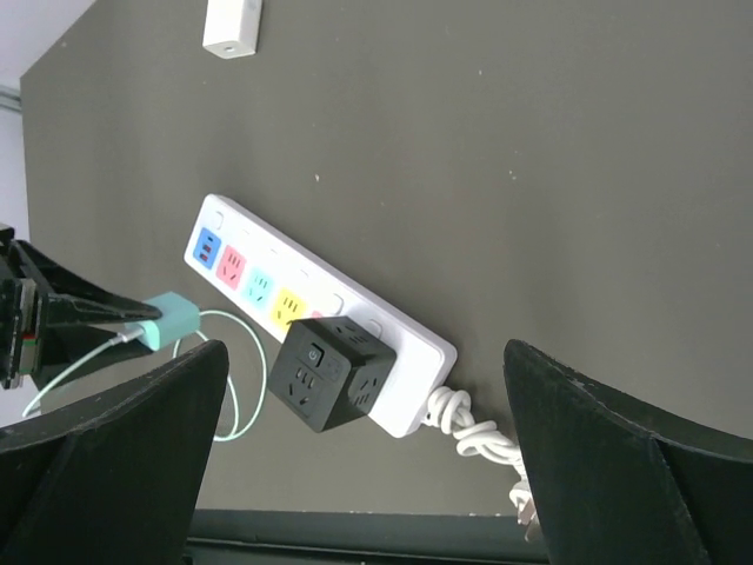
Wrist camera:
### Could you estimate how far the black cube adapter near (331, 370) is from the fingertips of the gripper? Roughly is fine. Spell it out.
One hundred sixty-three millimetres.

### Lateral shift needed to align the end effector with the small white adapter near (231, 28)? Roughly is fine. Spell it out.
Left by one hundred forty-two millimetres.

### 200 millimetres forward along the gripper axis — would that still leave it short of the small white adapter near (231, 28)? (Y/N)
Y.

